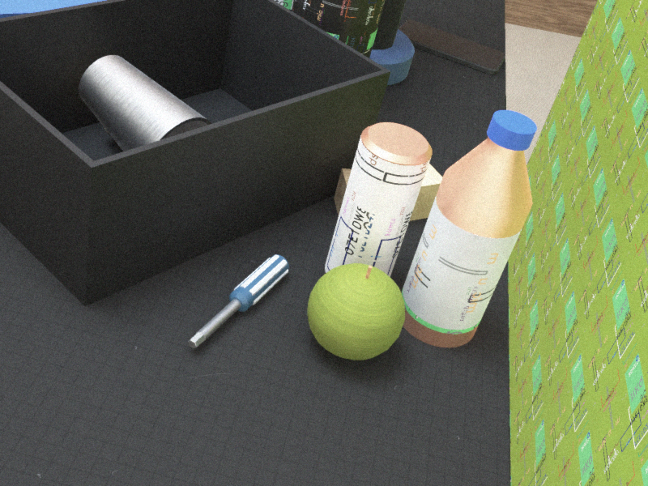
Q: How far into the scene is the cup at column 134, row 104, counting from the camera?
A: Around 62.6cm.
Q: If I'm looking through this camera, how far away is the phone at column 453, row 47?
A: Around 107.1cm.
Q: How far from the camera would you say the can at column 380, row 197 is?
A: Around 60.0cm.
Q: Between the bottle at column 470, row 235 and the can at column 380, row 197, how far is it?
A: Around 7.1cm.
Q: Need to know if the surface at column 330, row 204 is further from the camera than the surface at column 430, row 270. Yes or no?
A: Yes.
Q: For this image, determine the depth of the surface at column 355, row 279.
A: Around 57.7cm.
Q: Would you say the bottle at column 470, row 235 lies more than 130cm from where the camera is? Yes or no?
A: No.
